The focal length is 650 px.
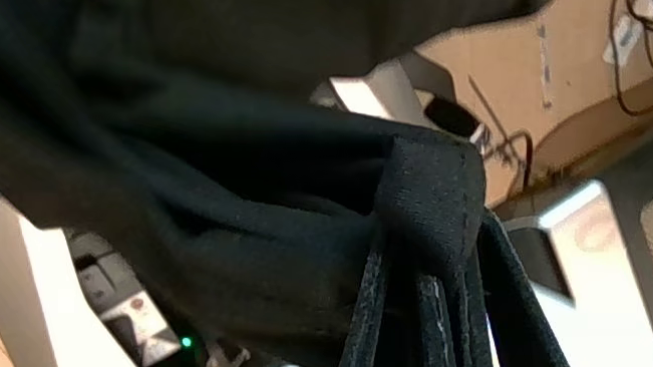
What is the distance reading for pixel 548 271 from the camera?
411 millimetres

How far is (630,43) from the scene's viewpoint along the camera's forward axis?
124.7 centimetres

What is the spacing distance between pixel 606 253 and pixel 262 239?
0.35 m

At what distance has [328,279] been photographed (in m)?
0.13

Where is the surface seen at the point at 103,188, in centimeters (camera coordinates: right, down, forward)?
(-5.2, 0.1, 15.9)

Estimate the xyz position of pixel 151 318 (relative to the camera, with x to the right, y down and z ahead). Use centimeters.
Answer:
(-19.5, 15.4, 74.2)

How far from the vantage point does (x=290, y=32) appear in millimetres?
255

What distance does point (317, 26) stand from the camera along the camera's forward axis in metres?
0.26

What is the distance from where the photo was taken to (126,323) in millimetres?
723

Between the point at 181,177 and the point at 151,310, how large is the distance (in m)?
0.62

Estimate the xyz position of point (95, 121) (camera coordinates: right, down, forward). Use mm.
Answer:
(-59, -15, 174)

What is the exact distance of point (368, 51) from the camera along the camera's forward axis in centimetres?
28.9

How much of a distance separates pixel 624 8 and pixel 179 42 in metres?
1.19

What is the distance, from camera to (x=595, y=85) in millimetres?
1243

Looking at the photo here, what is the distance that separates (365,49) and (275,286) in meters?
0.17

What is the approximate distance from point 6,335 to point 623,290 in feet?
1.88

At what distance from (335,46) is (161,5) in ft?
0.26

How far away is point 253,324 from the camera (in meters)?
0.14
